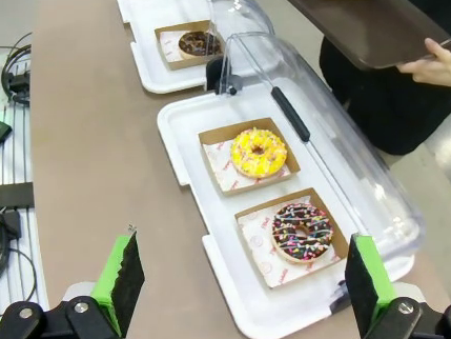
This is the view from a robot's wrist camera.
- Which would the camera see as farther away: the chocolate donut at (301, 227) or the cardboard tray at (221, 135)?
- the cardboard tray
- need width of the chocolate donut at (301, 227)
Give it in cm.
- 9.1 centimetres
